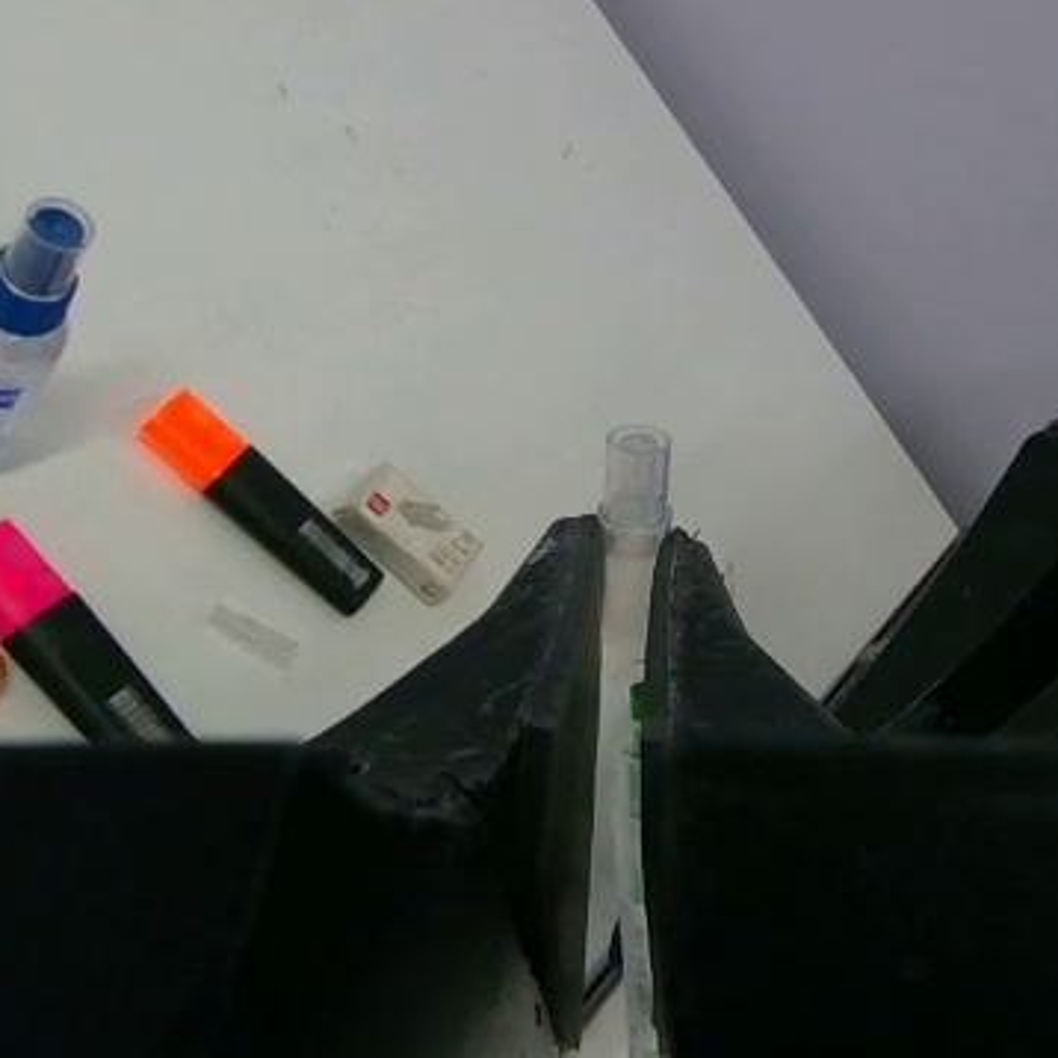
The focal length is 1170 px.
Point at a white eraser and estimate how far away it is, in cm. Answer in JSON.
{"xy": [397, 524], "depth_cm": 46.4}
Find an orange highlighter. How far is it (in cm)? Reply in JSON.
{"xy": [187, 432], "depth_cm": 42.7}
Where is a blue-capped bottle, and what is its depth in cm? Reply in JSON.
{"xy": [4, 329], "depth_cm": 32.1}
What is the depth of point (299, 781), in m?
0.040
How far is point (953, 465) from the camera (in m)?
0.804
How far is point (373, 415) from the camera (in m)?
0.503
